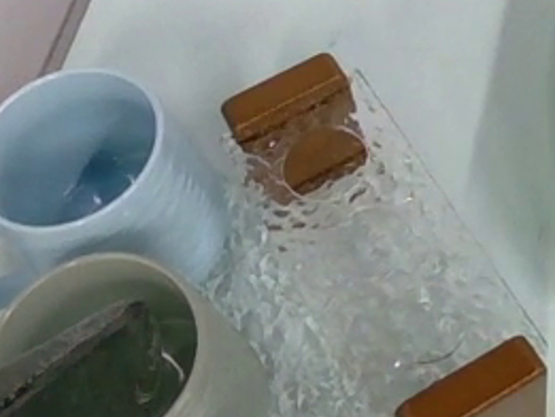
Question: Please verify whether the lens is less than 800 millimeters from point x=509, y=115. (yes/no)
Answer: Yes.

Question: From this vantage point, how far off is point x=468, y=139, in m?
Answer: Somewhere near 0.488 meters.

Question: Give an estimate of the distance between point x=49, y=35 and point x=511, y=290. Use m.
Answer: Close to 0.360 meters.

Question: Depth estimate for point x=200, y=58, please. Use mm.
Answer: Somewhere near 562 millimeters.

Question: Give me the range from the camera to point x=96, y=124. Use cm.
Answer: About 48.6 centimeters.

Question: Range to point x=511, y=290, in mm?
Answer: Close to 438 millimeters.

